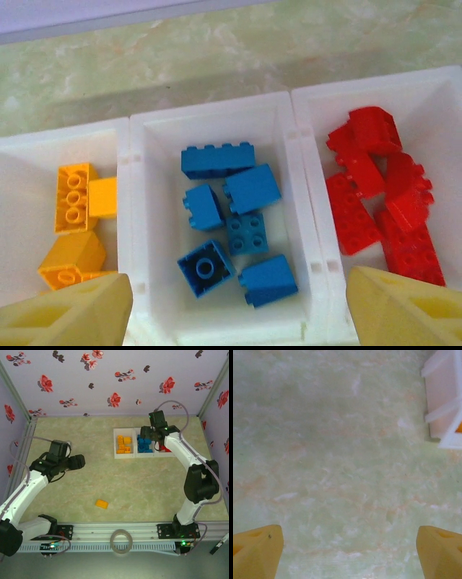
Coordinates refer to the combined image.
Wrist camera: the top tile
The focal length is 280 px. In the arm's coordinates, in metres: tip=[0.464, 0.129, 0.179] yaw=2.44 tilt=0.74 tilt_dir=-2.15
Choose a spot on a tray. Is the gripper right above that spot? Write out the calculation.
Tray: at (303, 216)
Where the gripper would land: (258, 268)
Offset right in the picture ≈ 0.033 m
Offset up in the picture ≈ 0.033 m
Picture right, in the arm's axes = (cos(yaw), sin(yaw)) = (cos(2.44), sin(2.44)) = (-0.764, 0.645)
Picture up, in the arm's axes = (-sin(yaw), cos(yaw)) = (-0.645, -0.764)
Move = offset right * picture right + offset up * picture up = 0.033 * (-0.764, 0.645) + 0.033 * (-0.645, -0.764) = (-0.046, -0.004) m
Target = tip + move = (0.464, 0.129) + (-0.046, -0.004) = (0.418, 0.125) m
Length of the move = sqrt((-0.046)^2 + (-0.004)^2) = 0.046 m
Lined up (within 0.02 m)? 0.046 >= 0.02, so no
